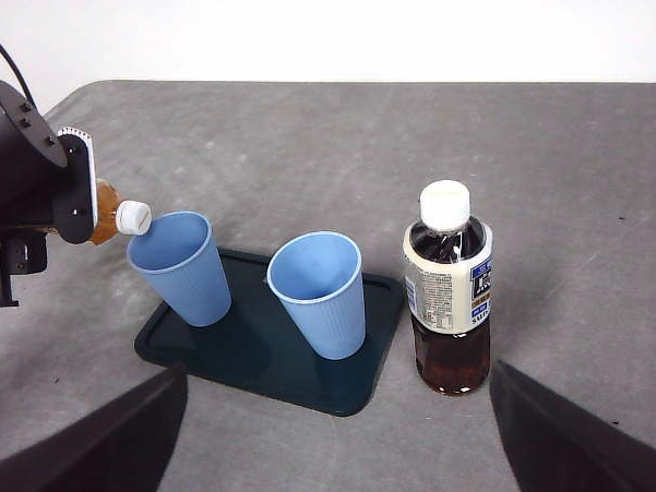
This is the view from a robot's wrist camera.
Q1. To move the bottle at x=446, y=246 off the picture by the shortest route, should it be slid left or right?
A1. right

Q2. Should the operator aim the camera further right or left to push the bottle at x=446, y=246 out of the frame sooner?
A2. left

